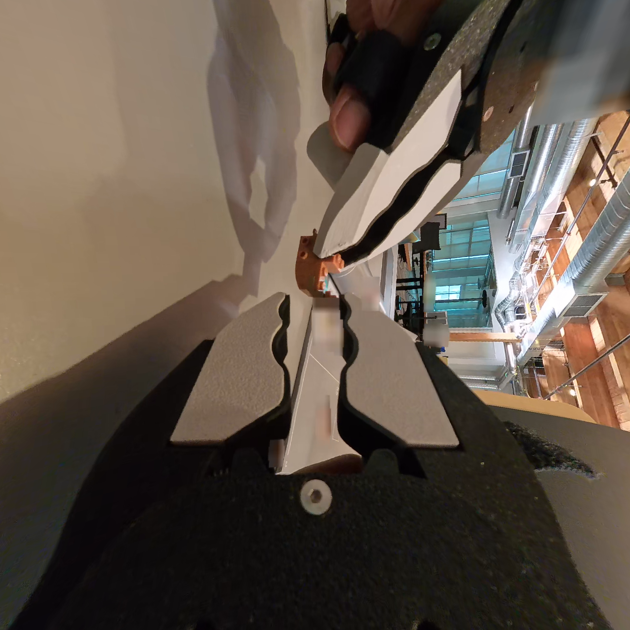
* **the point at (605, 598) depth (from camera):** 0.36 metres
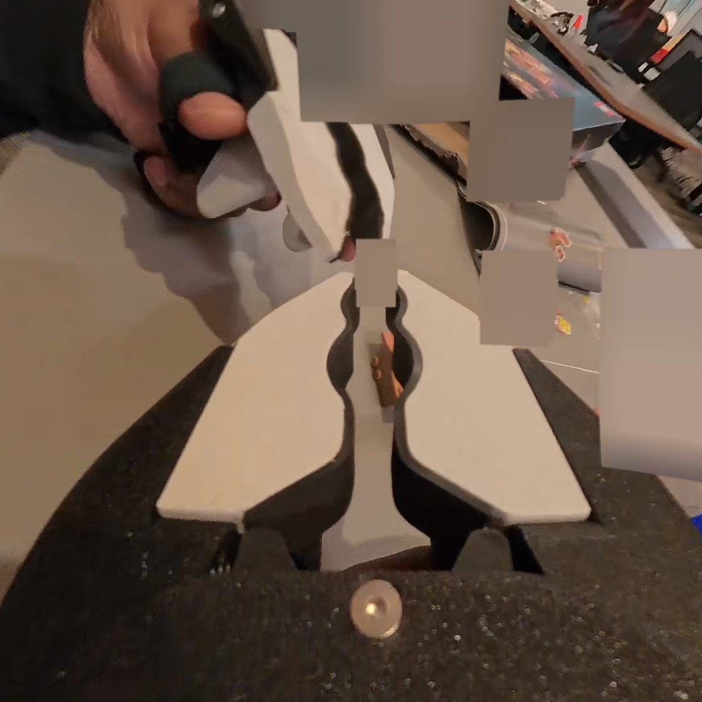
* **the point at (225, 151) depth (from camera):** 0.16 metres
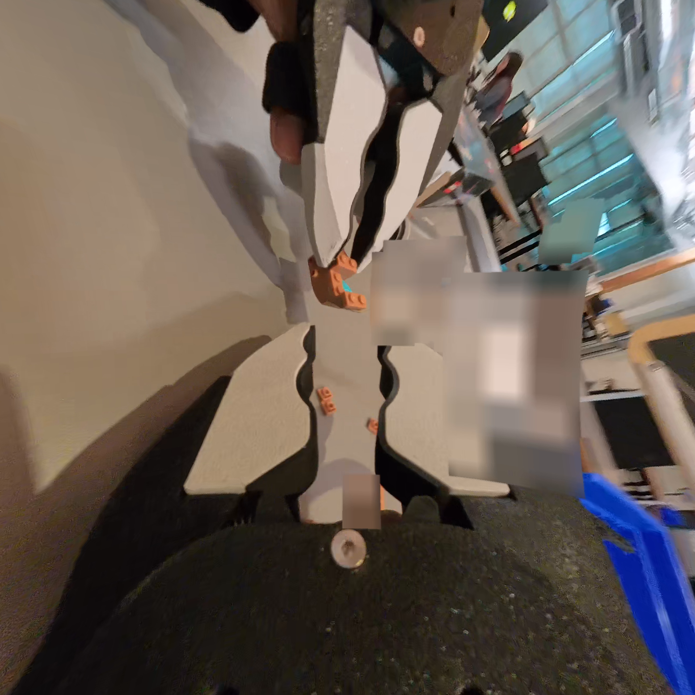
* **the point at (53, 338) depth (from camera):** 0.10 metres
